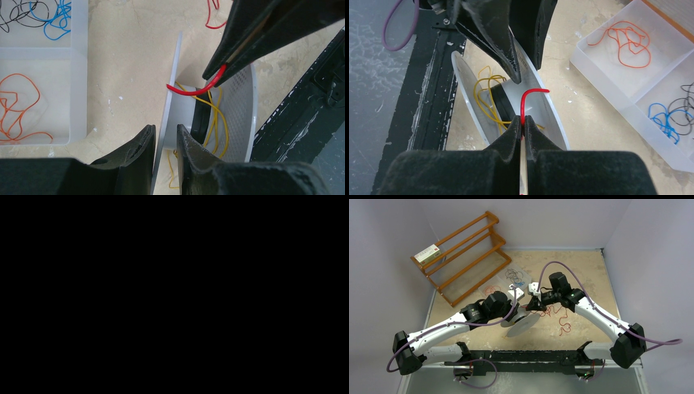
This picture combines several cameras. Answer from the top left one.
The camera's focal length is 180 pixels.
### lateral offset of the white plastic spool seen at (238,106) from the gripper fingers?
6.2 cm right

### Depth estimate for the white plastic spool seen at (238,106), please.
~15.0 cm

